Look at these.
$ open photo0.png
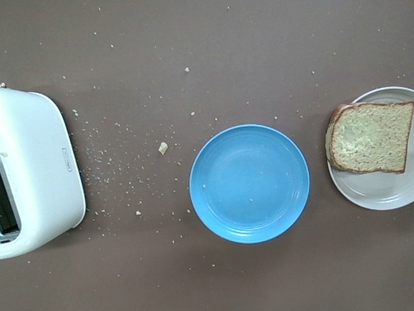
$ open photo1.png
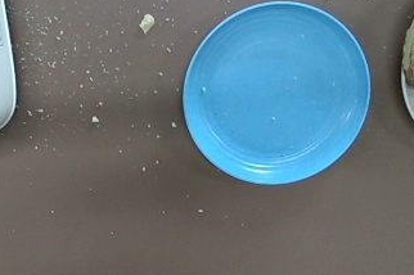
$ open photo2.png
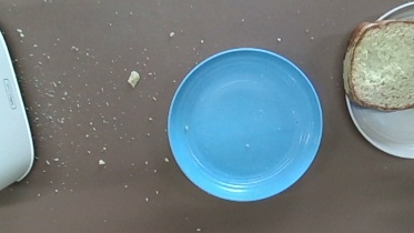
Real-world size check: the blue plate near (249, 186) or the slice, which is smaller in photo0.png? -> the slice
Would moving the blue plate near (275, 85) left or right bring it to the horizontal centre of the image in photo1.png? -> left
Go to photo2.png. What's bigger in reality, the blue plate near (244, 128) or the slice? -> the blue plate
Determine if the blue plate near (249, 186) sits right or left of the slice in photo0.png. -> left
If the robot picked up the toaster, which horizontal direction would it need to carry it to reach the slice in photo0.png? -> right
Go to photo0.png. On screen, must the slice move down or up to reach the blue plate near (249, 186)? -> down
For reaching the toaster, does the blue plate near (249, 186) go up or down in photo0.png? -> up
